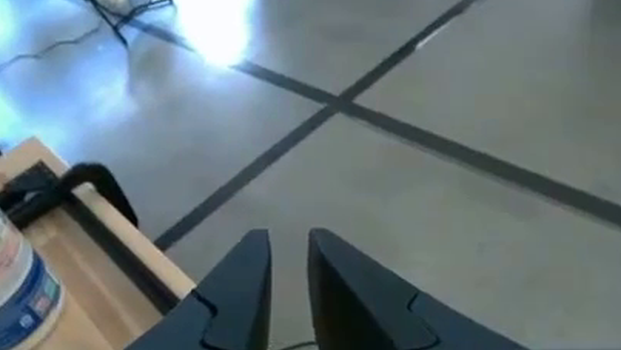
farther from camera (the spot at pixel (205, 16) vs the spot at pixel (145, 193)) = the spot at pixel (205, 16)
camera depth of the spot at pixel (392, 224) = 1.7 meters
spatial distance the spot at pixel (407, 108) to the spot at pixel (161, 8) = 2.0 meters
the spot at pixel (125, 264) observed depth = 0.5 meters
